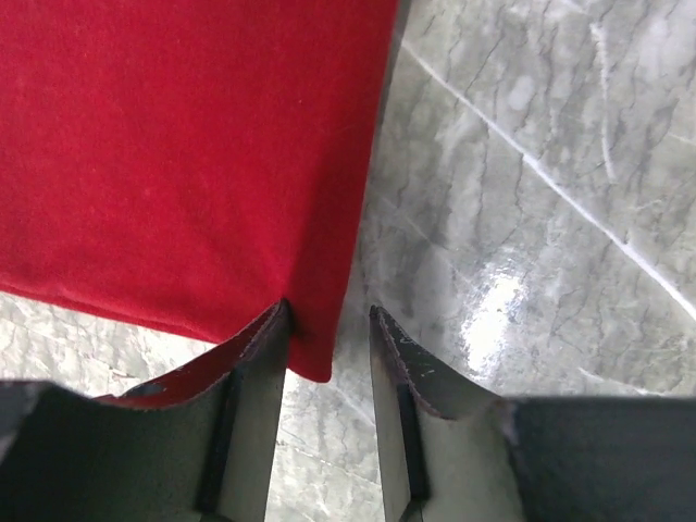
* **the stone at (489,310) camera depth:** 6 inches.
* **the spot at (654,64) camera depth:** 5 inches.
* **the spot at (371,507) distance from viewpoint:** 7 inches.
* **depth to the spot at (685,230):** 5 inches.
